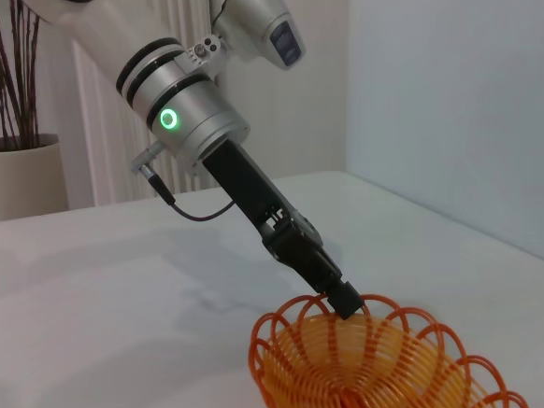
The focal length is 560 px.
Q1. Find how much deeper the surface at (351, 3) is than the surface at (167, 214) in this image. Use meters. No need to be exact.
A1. Around 0.11 m, I think.

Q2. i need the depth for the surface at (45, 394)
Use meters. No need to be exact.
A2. About 0.39 m from the camera.

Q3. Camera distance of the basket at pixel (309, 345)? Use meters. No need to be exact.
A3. About 0.38 m.

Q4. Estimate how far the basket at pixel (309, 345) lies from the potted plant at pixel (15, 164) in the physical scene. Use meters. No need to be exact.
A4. They're about 2.13 m apart.

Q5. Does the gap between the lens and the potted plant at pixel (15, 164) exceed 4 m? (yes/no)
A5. no

